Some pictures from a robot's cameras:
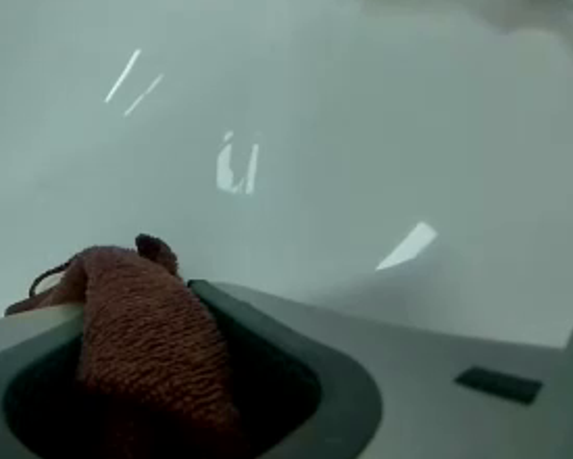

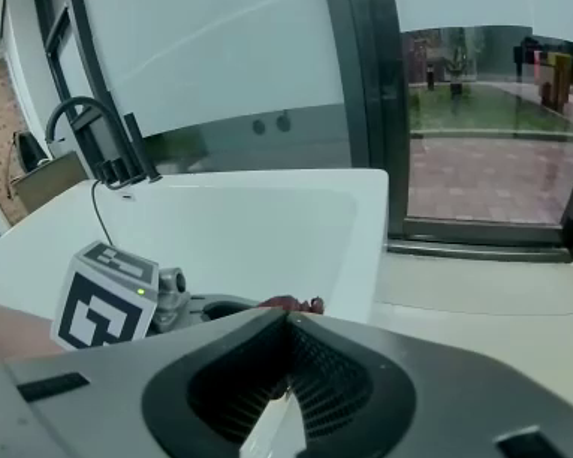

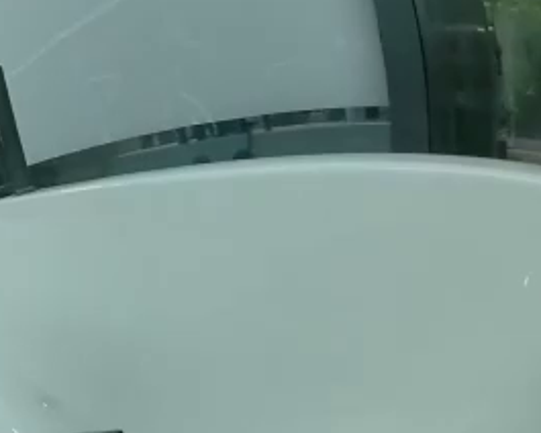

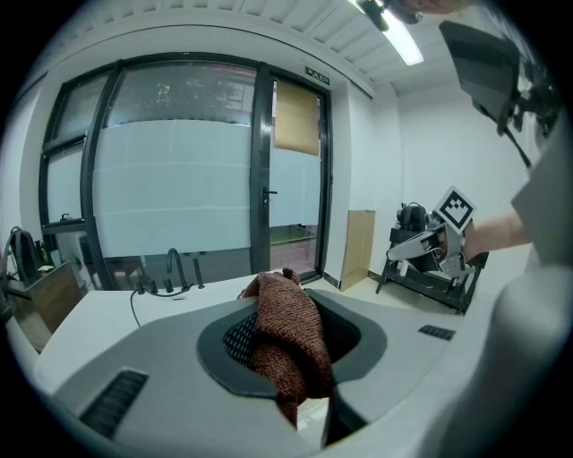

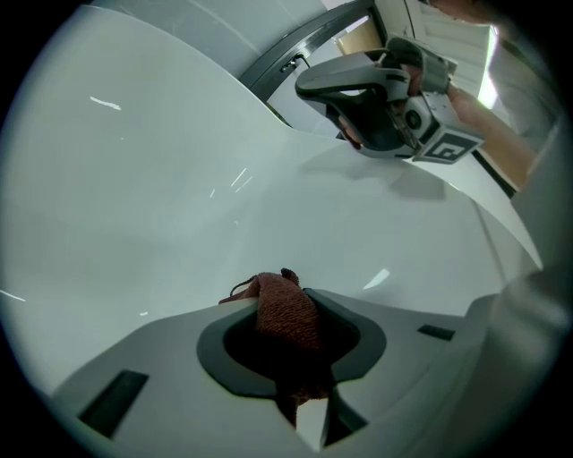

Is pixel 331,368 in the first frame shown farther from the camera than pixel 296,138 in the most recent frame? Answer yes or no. No.
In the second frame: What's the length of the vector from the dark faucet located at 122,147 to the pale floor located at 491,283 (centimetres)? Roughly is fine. 129 cm.
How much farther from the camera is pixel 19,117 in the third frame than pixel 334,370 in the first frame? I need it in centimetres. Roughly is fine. 91 cm.
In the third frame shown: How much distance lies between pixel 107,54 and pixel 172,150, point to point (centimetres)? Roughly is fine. 34 cm.
